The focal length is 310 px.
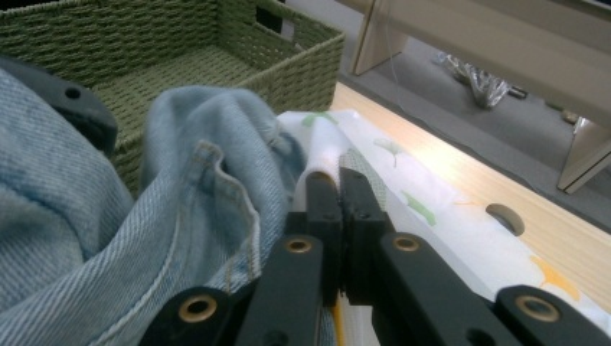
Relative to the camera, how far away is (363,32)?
165.2 centimetres

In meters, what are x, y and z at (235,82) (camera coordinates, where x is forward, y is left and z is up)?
(0.499, 0.110, 0.144)

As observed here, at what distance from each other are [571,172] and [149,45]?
5.761 feet

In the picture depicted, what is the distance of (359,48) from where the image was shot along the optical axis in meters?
1.713

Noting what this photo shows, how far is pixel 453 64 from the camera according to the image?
204.1cm

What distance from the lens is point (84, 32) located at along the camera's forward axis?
1.294 ft

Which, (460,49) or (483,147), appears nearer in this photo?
(460,49)

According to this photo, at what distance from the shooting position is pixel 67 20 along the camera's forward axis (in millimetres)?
375

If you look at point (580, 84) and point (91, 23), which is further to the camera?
point (580, 84)

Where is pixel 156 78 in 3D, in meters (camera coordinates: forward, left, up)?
(0.475, 0.226, 0.144)

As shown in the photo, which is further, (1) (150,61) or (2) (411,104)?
(2) (411,104)

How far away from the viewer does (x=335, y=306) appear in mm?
82

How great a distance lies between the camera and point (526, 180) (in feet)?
4.833

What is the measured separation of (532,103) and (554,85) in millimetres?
800

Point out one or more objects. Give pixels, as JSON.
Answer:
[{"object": "white leaf-print cloth", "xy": [433, 209]}]

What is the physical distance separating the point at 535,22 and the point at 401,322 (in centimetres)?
159.5

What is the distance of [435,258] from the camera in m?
0.065

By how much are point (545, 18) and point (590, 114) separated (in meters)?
0.432
